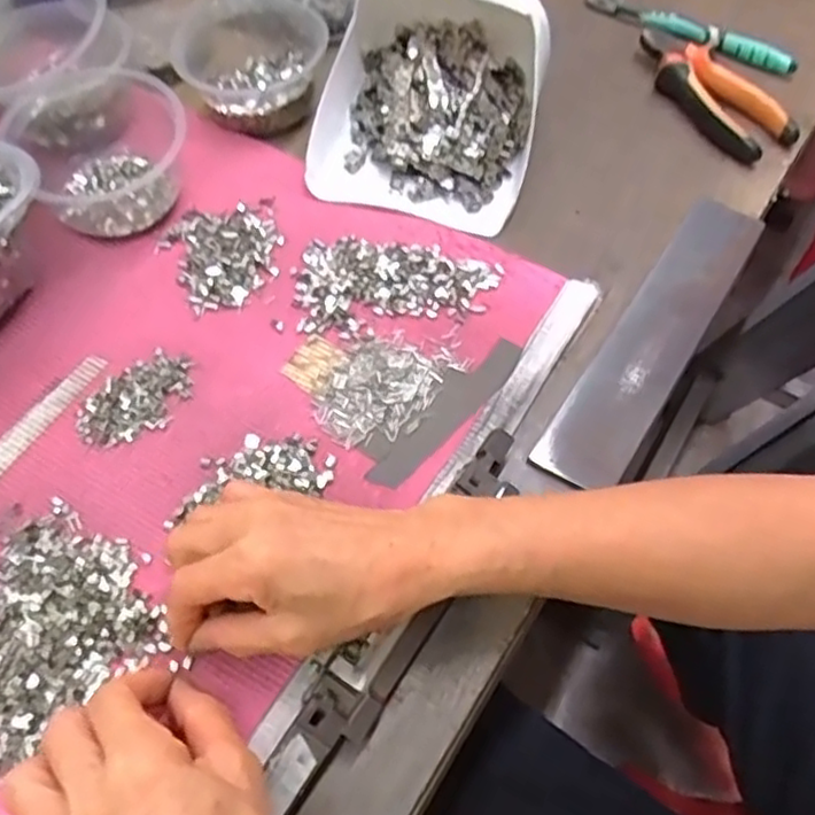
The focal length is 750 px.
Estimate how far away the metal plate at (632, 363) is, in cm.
46.7
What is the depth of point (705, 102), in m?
0.566
